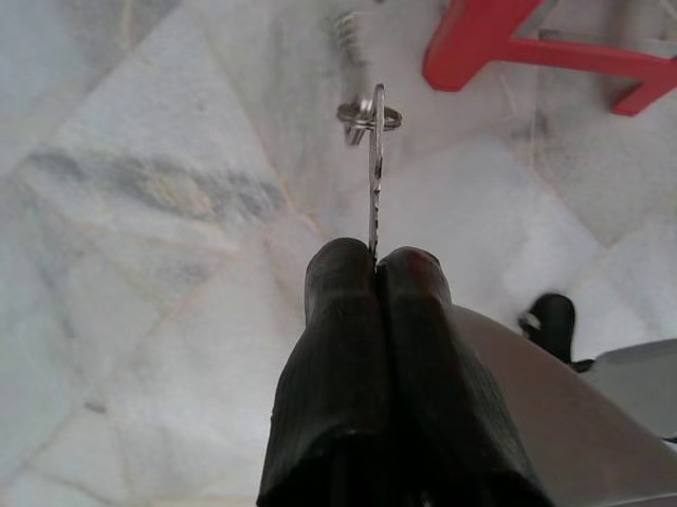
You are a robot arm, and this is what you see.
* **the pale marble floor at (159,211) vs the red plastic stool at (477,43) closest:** red plastic stool
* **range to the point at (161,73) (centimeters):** 64.0
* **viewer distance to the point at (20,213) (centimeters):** 64.8
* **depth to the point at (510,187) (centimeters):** 64.1
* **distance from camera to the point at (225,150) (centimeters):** 64.2
